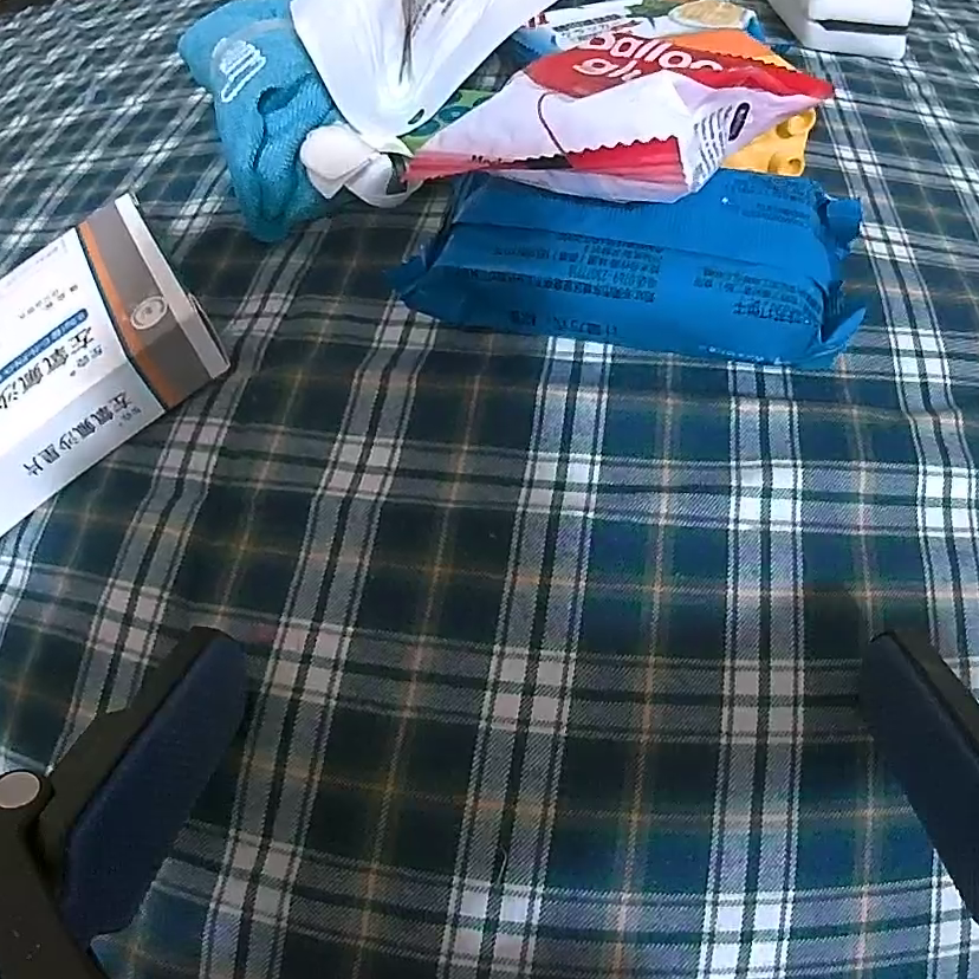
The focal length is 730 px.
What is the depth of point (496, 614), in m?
0.122
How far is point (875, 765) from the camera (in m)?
0.103
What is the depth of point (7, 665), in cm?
11.2
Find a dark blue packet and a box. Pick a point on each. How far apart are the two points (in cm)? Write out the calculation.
Dark blue packet: at (736, 266), depth ~ 13.8 cm
Box: at (85, 341), depth ~ 13.2 cm
Difference across the image ~ 13.6 cm
Depth difference = 13.8 - 13.2 = 0.6 cm
Total distance = sqrt(difference across the image**2 + depth difference**2) = sqrt(13.6**2 + 0.6**2) = 13.6 cm
